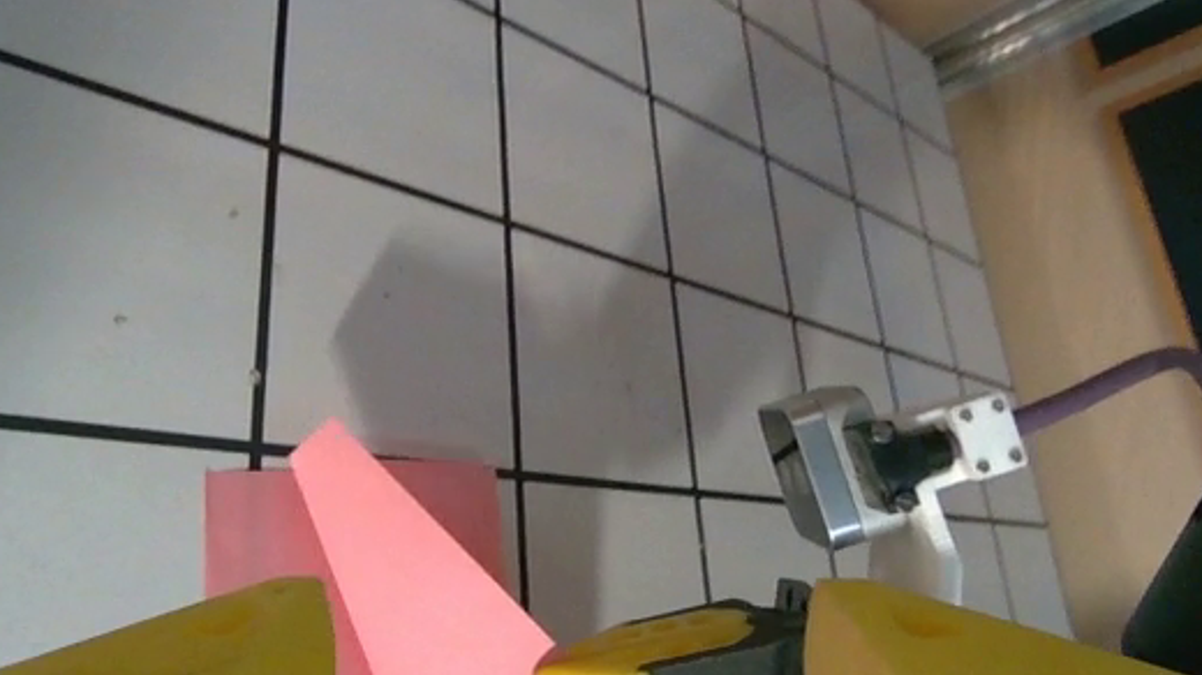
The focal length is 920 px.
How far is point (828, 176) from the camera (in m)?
0.576
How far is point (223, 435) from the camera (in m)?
0.257
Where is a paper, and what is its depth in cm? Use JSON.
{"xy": [451, 650], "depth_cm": 25.9}
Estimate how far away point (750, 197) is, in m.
0.501
